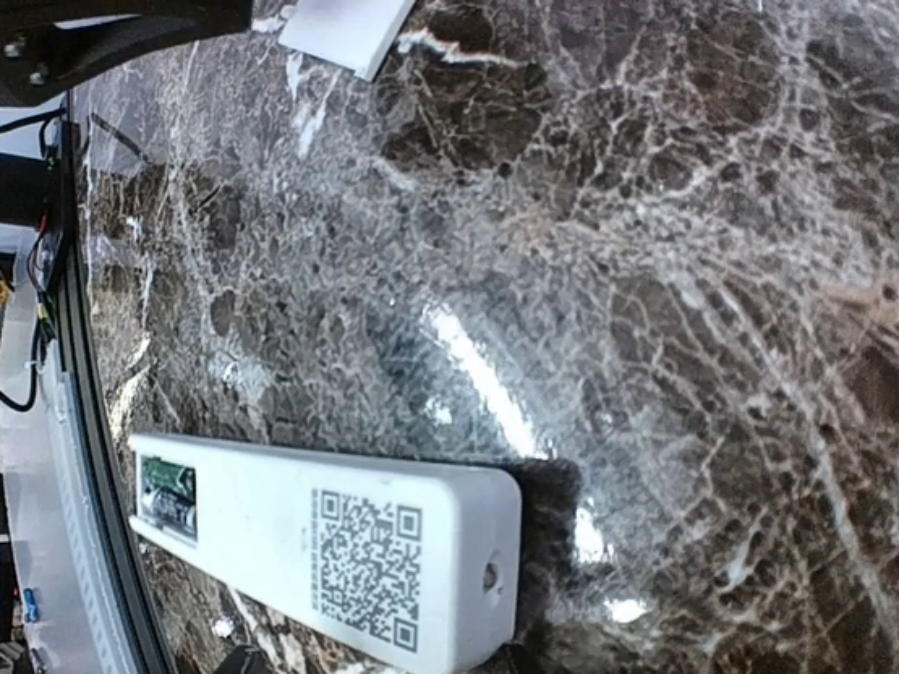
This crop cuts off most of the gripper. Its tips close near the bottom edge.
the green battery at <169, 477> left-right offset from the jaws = left 6.2cm
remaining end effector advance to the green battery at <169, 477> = 6.7cm
